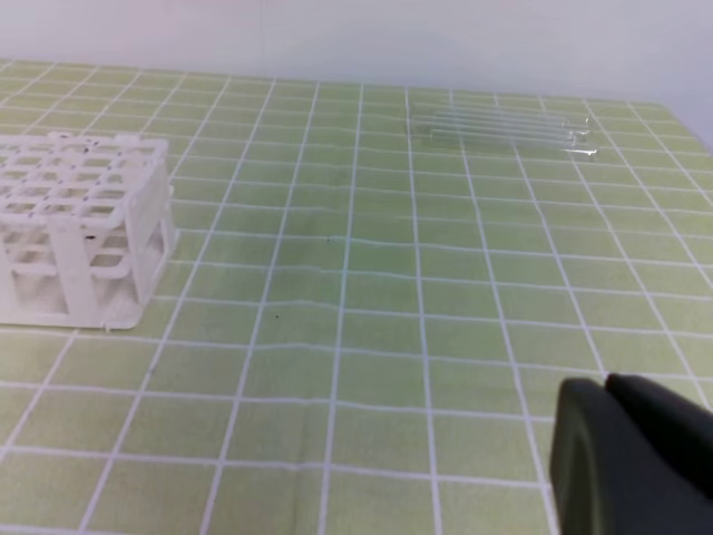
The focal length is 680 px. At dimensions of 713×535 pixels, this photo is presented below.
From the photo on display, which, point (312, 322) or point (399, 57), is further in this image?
point (399, 57)

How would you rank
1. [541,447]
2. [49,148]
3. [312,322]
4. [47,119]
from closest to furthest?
[541,447]
[312,322]
[49,148]
[47,119]

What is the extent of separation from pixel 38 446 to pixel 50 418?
17 mm

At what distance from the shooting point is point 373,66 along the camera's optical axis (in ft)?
2.431

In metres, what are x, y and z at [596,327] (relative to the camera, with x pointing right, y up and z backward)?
(0.145, -0.023, -0.392)

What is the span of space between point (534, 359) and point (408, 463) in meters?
0.106

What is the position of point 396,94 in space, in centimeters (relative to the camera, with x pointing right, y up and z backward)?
(5.5, 20.4, -71.9)

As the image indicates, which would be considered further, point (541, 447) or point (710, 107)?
point (710, 107)

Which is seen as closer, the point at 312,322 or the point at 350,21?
the point at 312,322

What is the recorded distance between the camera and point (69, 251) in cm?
33.6

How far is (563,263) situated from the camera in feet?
1.474

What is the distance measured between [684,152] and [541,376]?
0.381m

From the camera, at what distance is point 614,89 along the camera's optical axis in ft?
2.433

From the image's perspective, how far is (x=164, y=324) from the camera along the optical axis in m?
0.373

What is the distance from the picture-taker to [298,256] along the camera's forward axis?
0.440 meters

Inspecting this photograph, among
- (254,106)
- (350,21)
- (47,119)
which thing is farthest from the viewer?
(350,21)

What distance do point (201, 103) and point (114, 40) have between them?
0.517 ft

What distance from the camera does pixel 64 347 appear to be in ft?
1.158

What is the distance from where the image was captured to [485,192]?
0.535 m

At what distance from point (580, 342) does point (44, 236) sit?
0.971 feet

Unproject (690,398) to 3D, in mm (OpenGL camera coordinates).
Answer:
(173, -56, -342)

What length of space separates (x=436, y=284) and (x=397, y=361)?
81 mm

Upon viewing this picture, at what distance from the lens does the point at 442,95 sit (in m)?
0.724
